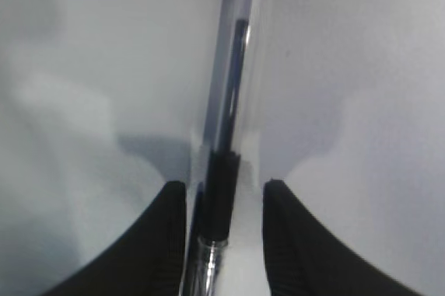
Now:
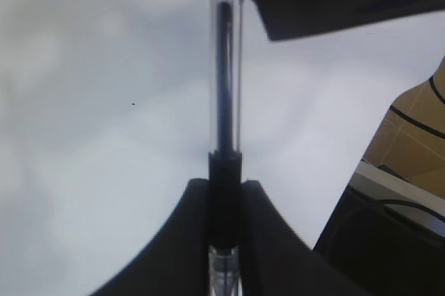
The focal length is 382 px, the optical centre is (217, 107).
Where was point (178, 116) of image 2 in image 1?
out of view
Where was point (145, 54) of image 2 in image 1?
out of view
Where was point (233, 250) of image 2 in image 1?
moved
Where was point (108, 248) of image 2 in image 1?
out of view
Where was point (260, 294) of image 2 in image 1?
on the gripper
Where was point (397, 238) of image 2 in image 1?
out of view
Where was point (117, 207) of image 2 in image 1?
out of view
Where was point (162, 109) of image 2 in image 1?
out of view
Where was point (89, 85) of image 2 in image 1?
out of view
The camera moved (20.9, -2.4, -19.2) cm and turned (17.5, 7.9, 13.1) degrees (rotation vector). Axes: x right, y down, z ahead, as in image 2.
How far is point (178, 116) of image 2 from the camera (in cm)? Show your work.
Same point in image 1: out of view, so can't triangulate
Depth by eye ~ 34.4 cm
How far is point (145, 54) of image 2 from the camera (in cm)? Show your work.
Same point in image 1: out of view, so can't triangulate
Depth by eye ~ 34.6 cm
